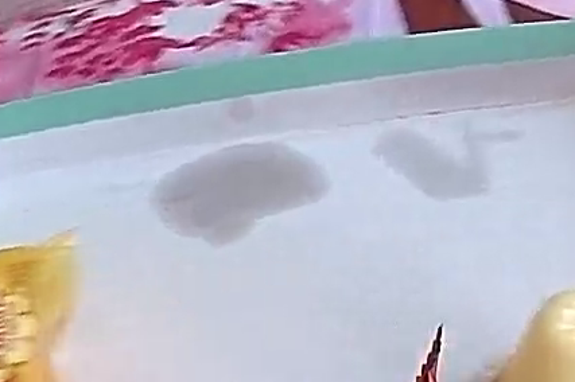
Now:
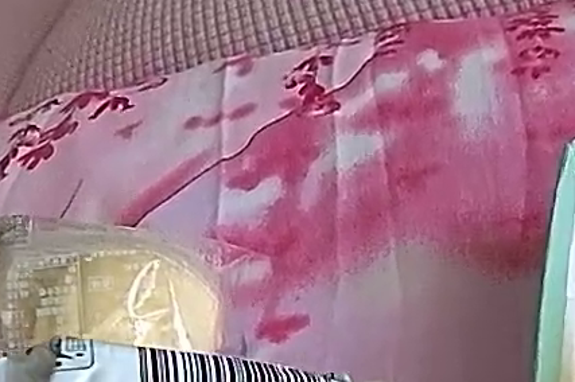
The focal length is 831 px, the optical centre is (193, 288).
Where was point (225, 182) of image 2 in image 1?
out of view
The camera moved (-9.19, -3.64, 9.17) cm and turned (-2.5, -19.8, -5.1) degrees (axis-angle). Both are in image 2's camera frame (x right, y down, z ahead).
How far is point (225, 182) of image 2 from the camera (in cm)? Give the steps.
Match in image 1: out of view, so can't triangulate
Estimated depth: about 31.6 cm
